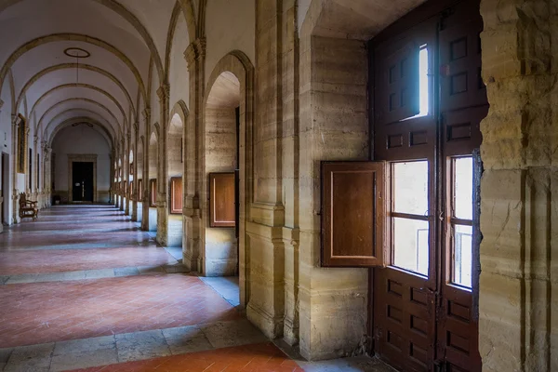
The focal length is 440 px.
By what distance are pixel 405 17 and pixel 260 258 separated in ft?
10.5

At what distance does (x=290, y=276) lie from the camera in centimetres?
499

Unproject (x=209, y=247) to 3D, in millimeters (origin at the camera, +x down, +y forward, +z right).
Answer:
(1145, 8234, -1282)

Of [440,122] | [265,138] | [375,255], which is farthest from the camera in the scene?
[265,138]

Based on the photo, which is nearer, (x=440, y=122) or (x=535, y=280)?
(x=535, y=280)

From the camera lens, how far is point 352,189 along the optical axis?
438cm

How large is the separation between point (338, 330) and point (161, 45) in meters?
9.84

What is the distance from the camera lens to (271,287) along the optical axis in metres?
5.27

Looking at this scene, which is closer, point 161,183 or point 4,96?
point 161,183

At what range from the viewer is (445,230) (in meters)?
3.64

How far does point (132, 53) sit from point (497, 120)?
14801 millimetres

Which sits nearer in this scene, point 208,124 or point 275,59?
point 275,59

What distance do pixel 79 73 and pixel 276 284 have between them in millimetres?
20523

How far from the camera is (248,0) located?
6070mm

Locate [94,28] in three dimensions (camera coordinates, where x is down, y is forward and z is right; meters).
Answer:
(-5.25, 14.81, -6.15)

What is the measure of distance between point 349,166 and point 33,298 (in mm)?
5418

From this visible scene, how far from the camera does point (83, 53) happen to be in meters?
18.0

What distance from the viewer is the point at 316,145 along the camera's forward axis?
14.6ft

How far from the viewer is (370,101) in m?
4.62

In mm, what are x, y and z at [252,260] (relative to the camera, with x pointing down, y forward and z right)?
(987, 5867, -350)

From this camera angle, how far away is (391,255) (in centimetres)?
441

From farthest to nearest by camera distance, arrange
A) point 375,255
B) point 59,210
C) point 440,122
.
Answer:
point 59,210 > point 375,255 > point 440,122

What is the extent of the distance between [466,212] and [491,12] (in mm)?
1816
